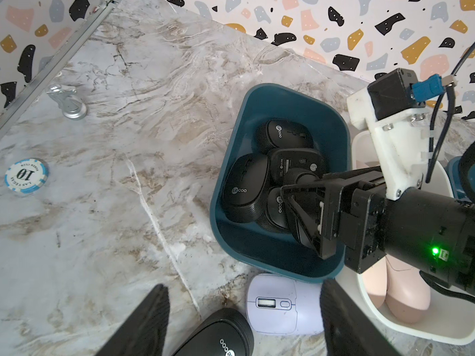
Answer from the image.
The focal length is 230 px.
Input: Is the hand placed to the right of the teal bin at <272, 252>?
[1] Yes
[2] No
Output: 2
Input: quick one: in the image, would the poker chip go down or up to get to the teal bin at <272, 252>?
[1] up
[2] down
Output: 2
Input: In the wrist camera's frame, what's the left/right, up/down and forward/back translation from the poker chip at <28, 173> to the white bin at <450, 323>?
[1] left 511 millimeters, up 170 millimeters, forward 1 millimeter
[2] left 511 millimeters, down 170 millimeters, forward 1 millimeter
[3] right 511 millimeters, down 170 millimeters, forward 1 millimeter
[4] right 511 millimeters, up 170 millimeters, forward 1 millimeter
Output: 3
